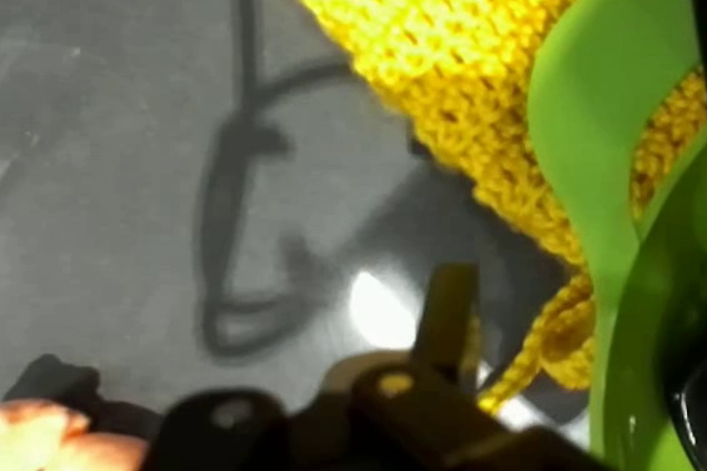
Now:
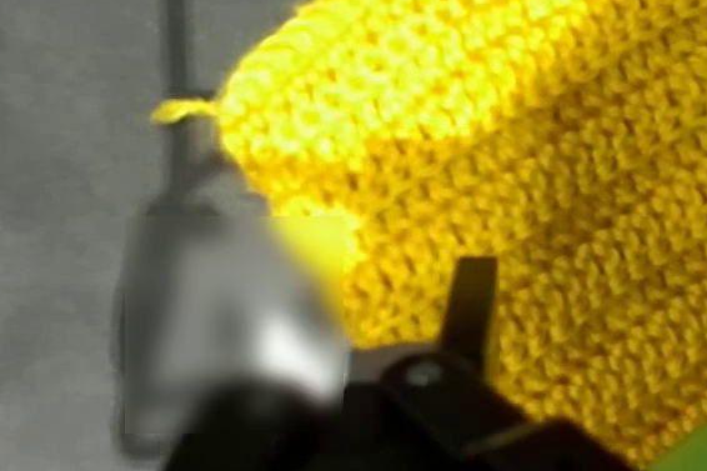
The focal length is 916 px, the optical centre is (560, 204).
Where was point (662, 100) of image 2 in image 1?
out of view
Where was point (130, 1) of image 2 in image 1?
out of view
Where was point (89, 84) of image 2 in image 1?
out of view
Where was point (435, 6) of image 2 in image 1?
out of view
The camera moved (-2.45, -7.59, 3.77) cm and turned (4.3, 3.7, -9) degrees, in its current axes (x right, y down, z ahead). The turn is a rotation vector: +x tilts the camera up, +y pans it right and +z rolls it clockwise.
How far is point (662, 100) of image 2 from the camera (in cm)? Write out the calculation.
Same point in image 1: out of view, so can't triangulate
Depth by eye ≈ 23.1 cm
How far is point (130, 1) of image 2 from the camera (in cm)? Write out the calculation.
Same point in image 1: out of view, so can't triangulate
Depth by eye ≈ 24.8 cm
